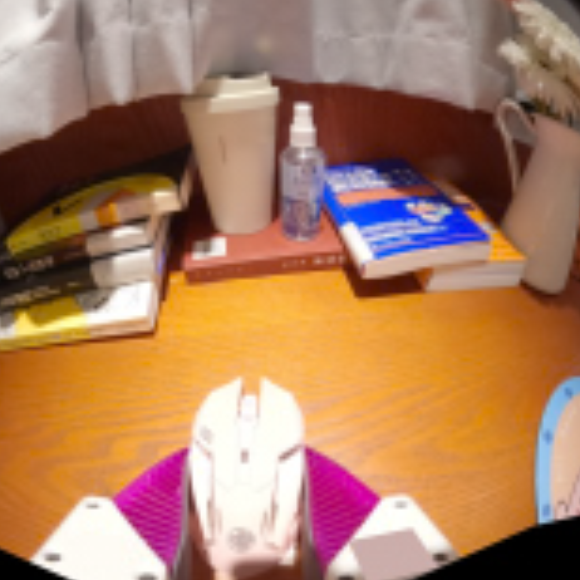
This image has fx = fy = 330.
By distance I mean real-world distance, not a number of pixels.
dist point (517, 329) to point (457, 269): 9.3 cm
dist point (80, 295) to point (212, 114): 20.5 cm
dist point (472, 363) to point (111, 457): 29.5 cm
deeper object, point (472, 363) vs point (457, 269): Point (457, 269)
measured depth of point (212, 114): 24.5 cm
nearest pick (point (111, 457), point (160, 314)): Point (111, 457)
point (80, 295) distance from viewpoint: 26.7 cm
